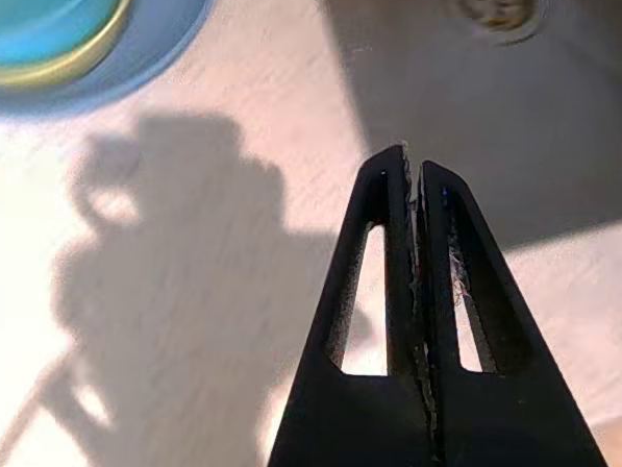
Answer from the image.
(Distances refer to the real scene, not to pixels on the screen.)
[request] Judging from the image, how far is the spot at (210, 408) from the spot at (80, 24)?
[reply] 7.4in.
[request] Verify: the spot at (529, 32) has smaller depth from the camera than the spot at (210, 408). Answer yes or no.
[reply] No.
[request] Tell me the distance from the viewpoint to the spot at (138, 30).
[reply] 14.4in.
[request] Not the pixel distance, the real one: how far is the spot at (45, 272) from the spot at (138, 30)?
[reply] 5.4in.
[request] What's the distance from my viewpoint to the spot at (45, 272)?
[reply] 13.2in.
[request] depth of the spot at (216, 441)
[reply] 12.9in.
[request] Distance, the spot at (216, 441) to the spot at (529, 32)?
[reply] 21.0in.
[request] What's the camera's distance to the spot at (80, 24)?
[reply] 12.2in.
